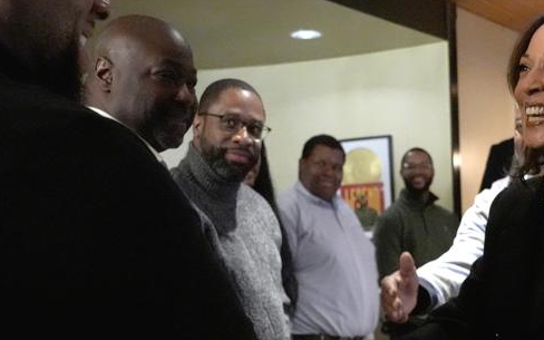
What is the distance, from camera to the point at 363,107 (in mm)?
5610

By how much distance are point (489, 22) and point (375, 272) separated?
264cm

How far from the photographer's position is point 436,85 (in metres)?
5.16

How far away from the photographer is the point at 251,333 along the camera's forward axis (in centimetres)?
71

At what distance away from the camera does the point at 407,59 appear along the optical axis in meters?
5.35

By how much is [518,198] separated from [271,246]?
988 mm

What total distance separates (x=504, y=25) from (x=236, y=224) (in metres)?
4.02

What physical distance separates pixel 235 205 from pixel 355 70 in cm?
362

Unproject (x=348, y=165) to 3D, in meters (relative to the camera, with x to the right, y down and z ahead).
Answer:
(0.59, -0.03, 5.62)

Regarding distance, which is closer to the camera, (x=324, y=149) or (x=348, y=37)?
(x=324, y=149)

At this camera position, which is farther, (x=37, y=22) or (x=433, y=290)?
(x=433, y=290)

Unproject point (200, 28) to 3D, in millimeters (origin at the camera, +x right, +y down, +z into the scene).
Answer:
(-441, -878, 4629)

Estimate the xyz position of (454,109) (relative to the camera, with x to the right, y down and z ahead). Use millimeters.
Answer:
(1235, -407, 4922)

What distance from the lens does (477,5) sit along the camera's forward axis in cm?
501

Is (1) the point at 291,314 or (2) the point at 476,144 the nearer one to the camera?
(1) the point at 291,314

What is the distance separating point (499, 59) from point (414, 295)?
424 centimetres

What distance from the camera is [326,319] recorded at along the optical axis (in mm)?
3161

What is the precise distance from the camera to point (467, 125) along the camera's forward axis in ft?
16.7

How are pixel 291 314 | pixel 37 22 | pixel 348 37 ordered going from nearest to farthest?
1. pixel 37 22
2. pixel 291 314
3. pixel 348 37

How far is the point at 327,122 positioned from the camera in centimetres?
575

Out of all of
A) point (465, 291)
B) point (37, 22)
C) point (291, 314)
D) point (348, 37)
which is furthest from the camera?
point (348, 37)

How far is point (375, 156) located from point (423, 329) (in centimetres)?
397

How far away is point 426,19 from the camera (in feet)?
15.6
